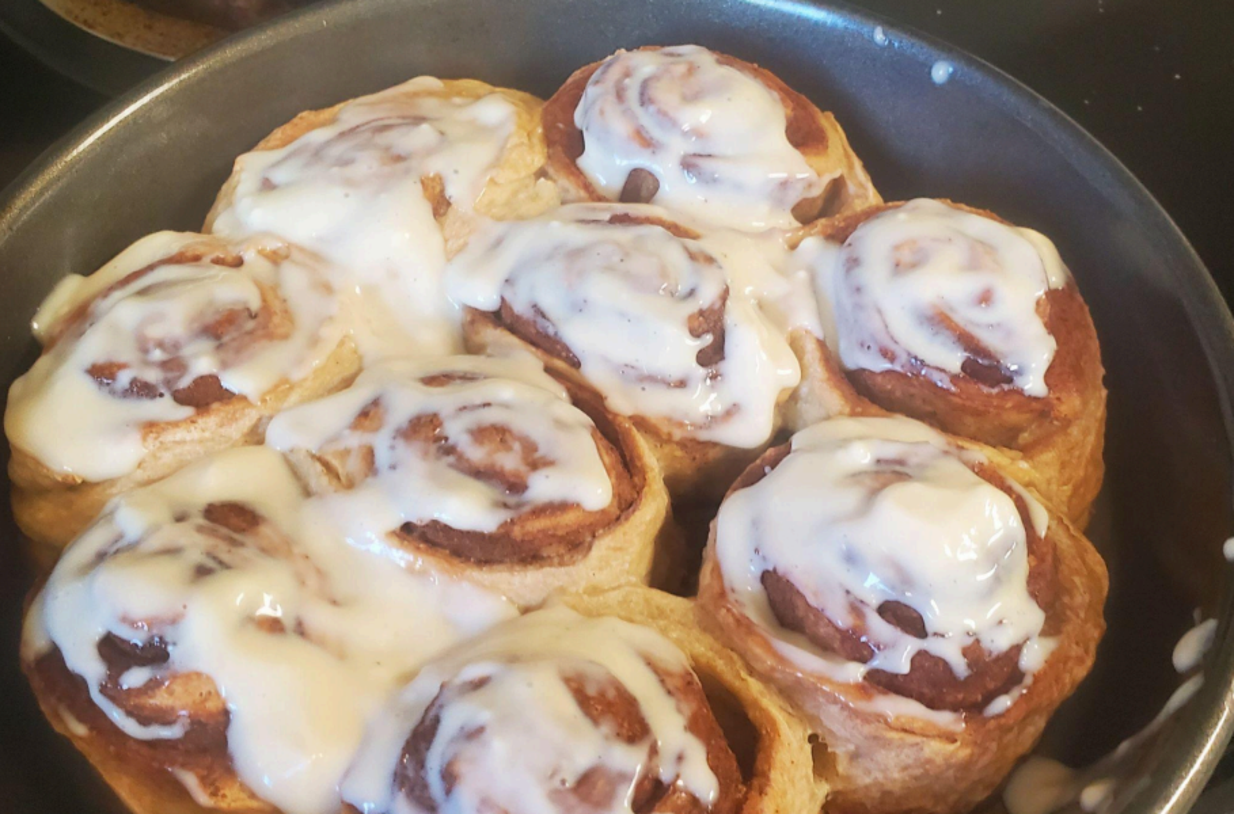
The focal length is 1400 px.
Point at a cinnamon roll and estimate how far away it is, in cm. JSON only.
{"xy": [486, 476], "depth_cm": 26.8}
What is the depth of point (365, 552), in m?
0.263
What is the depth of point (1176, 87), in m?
0.359
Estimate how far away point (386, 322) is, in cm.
30.5
